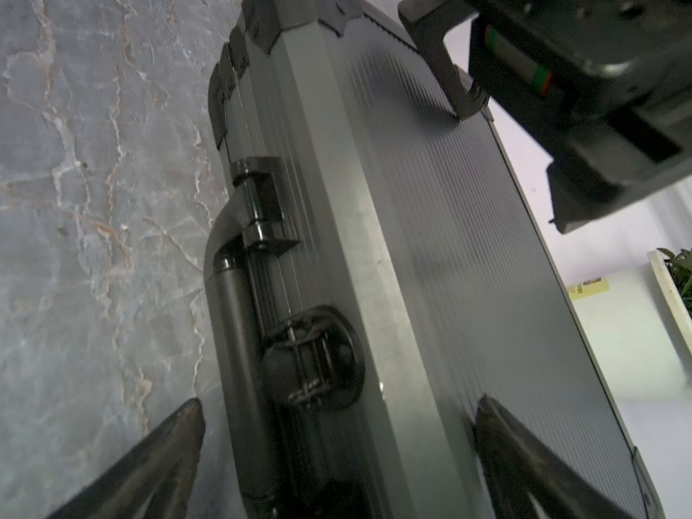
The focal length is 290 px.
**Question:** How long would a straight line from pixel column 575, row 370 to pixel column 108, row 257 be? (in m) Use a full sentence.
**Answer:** Pixel column 108, row 257 lies at a distance from pixel column 575, row 370 of about 0.269m.

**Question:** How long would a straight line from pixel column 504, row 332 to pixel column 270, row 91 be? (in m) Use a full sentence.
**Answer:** Pixel column 270, row 91 lies at a distance from pixel column 504, row 332 of about 0.145m.

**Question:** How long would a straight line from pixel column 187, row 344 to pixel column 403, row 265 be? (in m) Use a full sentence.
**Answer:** Pixel column 403, row 265 lies at a distance from pixel column 187, row 344 of about 0.111m.

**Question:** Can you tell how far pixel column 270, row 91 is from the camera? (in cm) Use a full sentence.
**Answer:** The range from the camera to pixel column 270, row 91 is 12.1cm.

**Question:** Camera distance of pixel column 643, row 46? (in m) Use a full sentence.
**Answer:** Along the camera's viewing axis, pixel column 643, row 46 is 0.068m out.

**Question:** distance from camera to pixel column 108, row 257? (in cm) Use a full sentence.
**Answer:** The camera sees pixel column 108, row 257 at a depth of 13.0cm.

